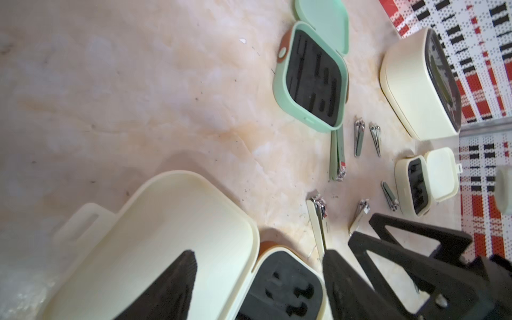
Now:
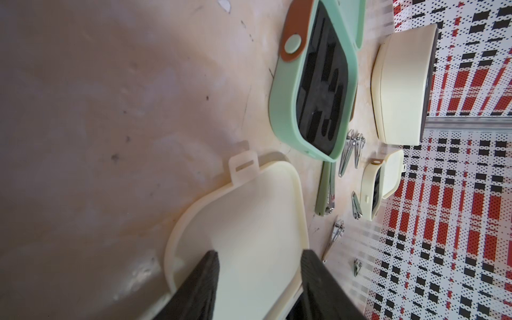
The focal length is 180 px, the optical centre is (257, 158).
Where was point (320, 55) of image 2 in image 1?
[307, 59]
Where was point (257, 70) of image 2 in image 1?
[263, 69]
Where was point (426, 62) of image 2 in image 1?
[421, 55]
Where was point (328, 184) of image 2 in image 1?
[336, 151]
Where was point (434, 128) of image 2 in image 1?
[505, 130]
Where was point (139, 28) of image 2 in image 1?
[207, 52]
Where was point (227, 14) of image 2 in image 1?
[244, 44]
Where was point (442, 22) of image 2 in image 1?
[457, 26]
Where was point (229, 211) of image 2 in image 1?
[250, 143]
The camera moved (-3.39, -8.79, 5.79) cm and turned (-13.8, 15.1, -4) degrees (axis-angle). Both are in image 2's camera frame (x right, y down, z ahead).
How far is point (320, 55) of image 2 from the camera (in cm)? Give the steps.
Match in image 1: (307, 59)
Lens distortion: small, but non-square pixels can throw off triangulation
Depth by eye ≈ 14.3 cm
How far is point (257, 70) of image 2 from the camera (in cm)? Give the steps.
Match in image 1: (263, 69)
Lens distortion: small, but non-square pixels can throw off triangulation
Depth by eye ≈ 11.1 cm
